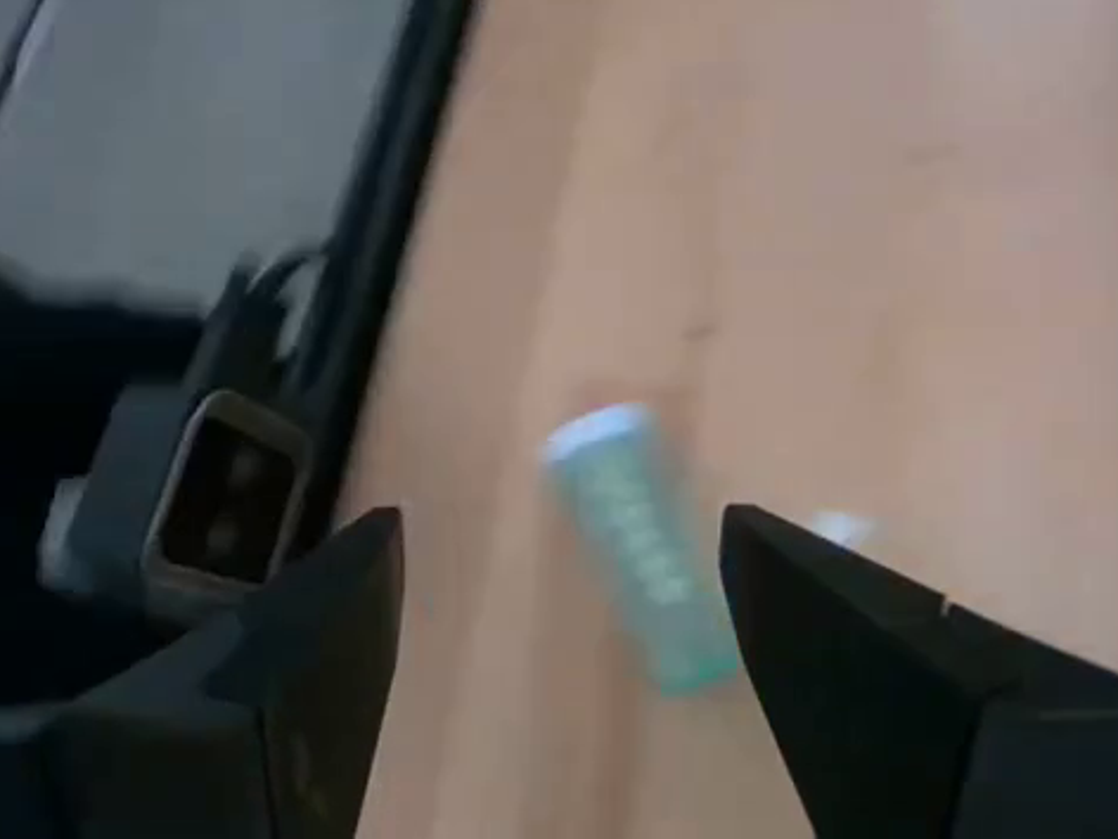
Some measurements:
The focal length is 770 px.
The estimated depth of the teal vial from the camera is 18.3 cm.
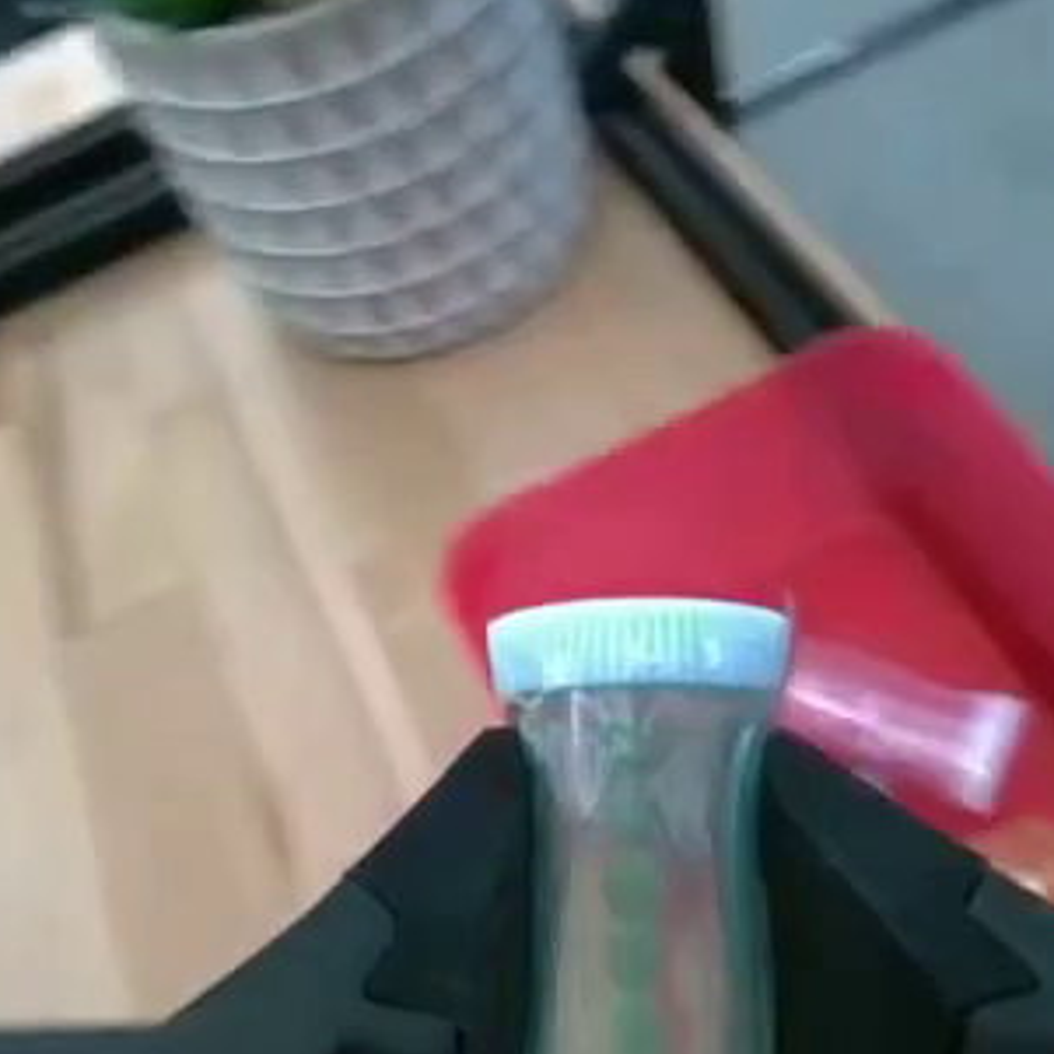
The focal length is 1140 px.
The estimated depth of the pink vial from the camera is 25.1 cm.
